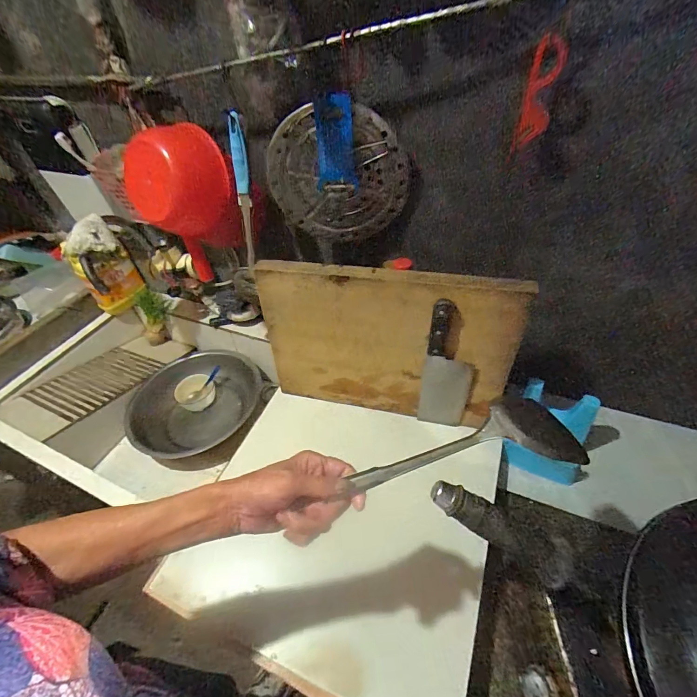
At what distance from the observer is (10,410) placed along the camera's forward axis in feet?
3.136

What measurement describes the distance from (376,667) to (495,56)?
79.1cm

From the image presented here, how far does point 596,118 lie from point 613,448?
0.587m

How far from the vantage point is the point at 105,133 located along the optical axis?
0.809 meters

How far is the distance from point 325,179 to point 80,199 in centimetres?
74.1

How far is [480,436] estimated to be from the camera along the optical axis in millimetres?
366

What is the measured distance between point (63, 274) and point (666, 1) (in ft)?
4.781

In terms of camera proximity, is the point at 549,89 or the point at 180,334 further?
the point at 180,334

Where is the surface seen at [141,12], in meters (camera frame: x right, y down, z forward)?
(-0.354, -0.574, 0.628)

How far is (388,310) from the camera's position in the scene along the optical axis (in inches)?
23.89

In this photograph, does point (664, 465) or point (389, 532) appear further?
point (664, 465)

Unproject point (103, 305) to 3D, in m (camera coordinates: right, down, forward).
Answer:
(-0.773, -0.136, 1.162)

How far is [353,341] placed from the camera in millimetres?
670

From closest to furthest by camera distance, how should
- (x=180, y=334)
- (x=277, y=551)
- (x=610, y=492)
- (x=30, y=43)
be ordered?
(x=277, y=551) → (x=610, y=492) → (x=30, y=43) → (x=180, y=334)

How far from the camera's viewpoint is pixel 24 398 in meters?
0.991

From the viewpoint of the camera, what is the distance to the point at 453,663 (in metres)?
0.501

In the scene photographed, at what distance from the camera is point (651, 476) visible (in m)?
0.683

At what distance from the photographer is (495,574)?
0.581m

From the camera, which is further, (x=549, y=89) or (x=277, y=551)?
(x=277, y=551)

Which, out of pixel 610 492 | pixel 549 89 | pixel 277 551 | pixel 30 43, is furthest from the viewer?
pixel 30 43

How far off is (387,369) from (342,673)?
45.4 centimetres

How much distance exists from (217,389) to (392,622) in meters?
0.774

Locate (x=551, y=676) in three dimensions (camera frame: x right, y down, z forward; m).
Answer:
(0.262, 0.422, 0.474)
